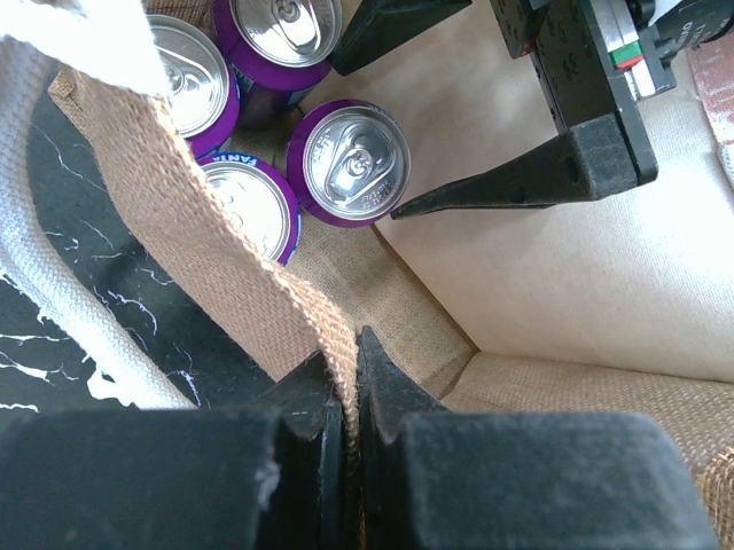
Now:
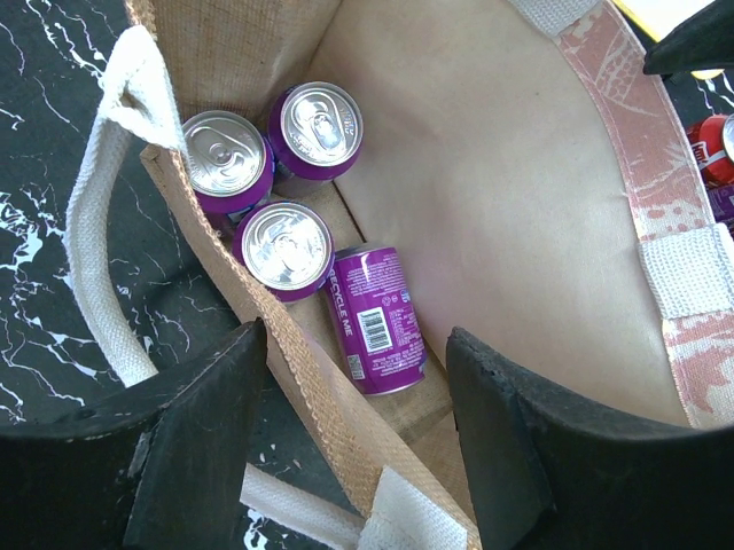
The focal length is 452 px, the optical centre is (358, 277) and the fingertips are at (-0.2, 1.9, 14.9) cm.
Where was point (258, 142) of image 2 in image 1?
[216, 60]
